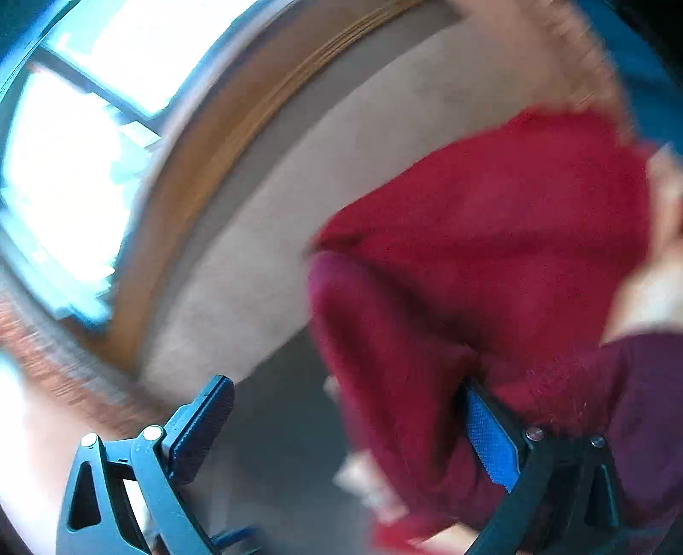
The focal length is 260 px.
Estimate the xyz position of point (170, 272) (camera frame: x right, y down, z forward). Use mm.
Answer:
(-395, -57, 506)

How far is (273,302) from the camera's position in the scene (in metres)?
0.570

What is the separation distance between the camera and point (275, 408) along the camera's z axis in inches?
16.79

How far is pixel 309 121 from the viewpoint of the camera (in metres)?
0.358

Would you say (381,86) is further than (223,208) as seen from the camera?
No

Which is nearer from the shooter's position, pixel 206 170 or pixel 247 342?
pixel 206 170

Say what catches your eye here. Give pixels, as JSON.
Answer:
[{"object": "fuzzy dark red knit sweater", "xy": [491, 256]}]

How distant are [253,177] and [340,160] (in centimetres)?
15.6

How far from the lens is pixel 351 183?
426 mm

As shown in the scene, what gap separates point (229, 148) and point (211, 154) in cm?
3.7

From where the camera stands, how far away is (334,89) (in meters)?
0.325

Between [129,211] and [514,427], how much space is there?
708mm

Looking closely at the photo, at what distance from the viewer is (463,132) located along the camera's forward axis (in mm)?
365

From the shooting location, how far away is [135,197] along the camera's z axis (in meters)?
0.393

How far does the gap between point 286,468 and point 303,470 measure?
41 millimetres

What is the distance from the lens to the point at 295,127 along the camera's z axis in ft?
1.193

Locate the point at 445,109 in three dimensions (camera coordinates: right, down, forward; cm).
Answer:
(17.6, -32.2, 34.0)

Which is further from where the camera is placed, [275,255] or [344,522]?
[275,255]
